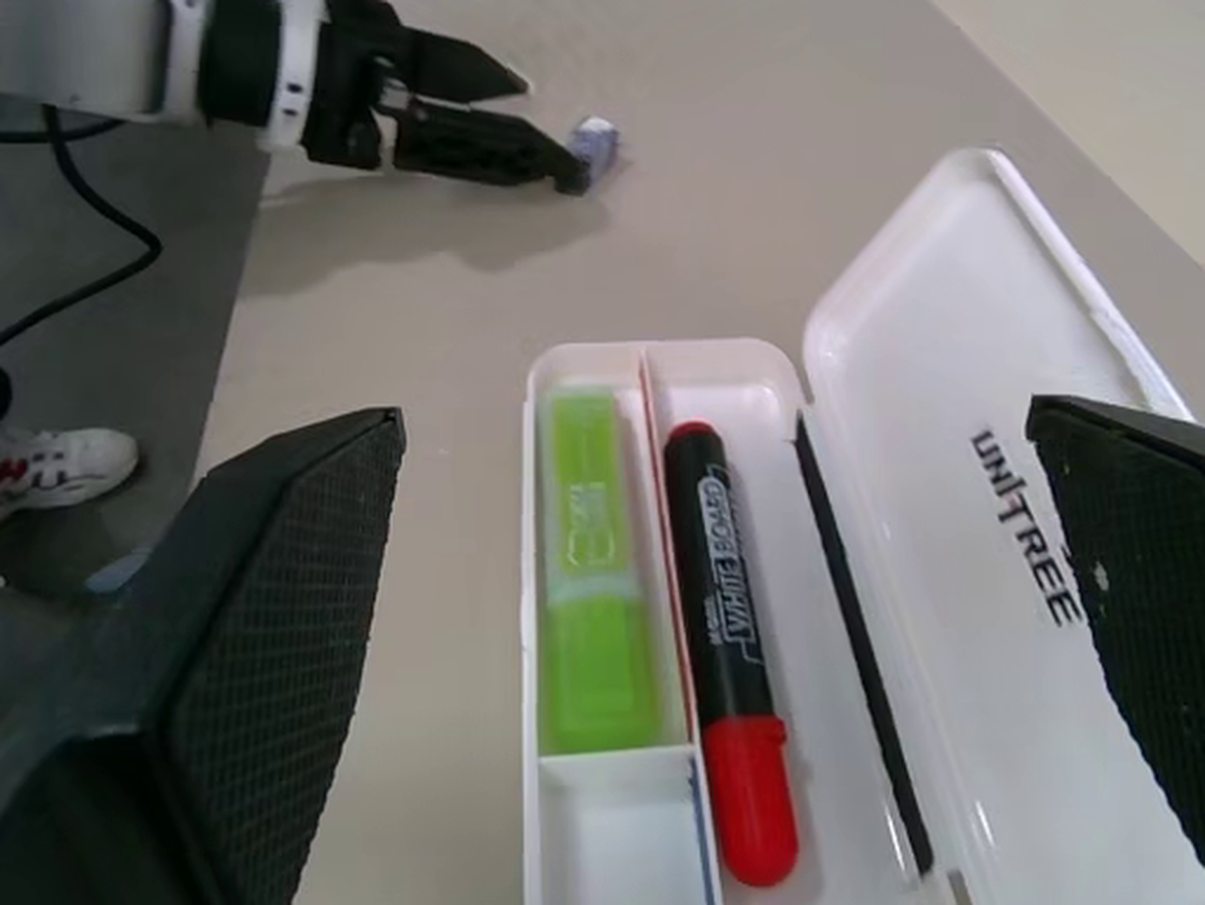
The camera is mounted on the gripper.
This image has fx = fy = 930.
camera-to-red marker seen at <743, 734> distance:
217 mm
the green marker seen at <597, 645> grasp width:
25 mm
